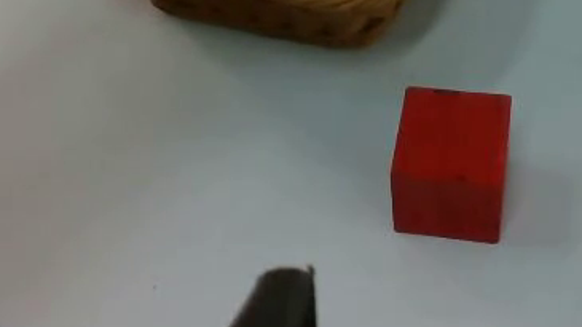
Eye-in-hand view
Determine the distance from the basket seen at (260, 0) to the red cube seen at (453, 161). Report lengths in centimeters. Leave out the unit. 14.4
Can you estimate how wide the red cube actually is? Report lengths in centimeters. Leave out the unit. 4.9
Checking: how far is the red cube from my camera right now? Report lengths in centimeters. Leave out the unit. 42.1
